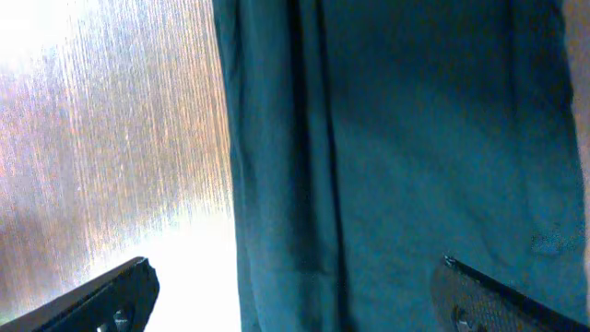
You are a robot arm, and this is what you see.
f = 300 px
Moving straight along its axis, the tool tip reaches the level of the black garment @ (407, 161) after 3.8 in.
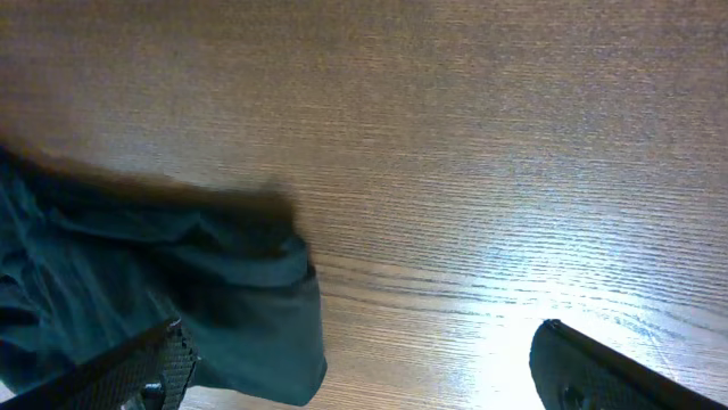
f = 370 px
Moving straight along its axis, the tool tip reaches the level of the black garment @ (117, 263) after 4.0 in.
